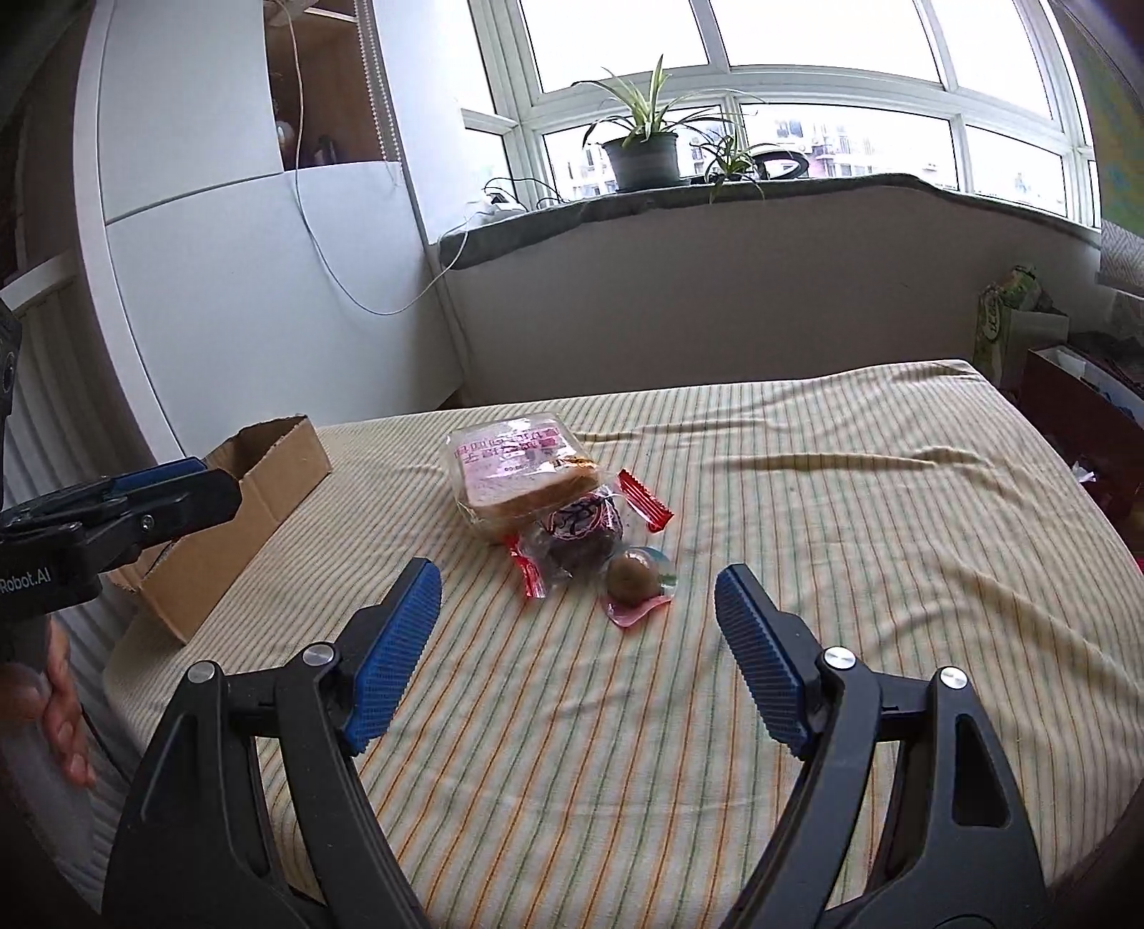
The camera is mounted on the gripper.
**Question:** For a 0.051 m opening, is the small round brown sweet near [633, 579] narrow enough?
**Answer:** yes

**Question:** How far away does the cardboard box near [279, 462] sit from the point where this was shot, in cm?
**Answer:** approximately 33.5 cm

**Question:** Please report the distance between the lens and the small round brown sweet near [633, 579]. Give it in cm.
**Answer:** approximately 20.0 cm

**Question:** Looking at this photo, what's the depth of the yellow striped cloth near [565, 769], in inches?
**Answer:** approximately 5.3 in

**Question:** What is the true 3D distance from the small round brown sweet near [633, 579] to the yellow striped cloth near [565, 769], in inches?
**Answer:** approximately 3.7 in

